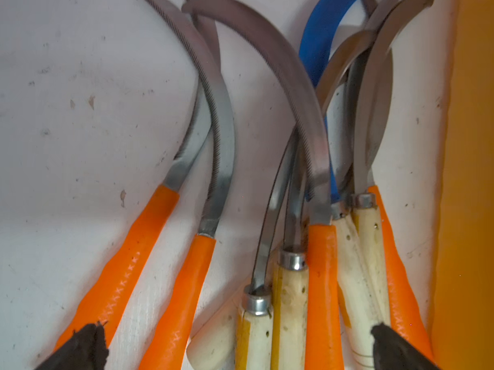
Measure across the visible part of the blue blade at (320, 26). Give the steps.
Physical size ≈ 2.1 cm
Edges: (308, 20), (335, 33)
Apparent size = √((335 - 308)² + (33 - 20)²) = 30 px
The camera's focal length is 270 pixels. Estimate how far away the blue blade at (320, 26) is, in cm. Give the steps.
Depth = focal length · physical size / apparent size = 270 · 2.1 / 30 = 18.9 cm
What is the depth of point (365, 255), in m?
0.170
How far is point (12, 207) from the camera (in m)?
0.178
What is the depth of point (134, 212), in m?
0.186
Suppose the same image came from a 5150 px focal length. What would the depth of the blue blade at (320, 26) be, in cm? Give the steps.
Depth = focal length · physical size / apparent size = 5150 · 2.1 / 30 = 360.5 cm
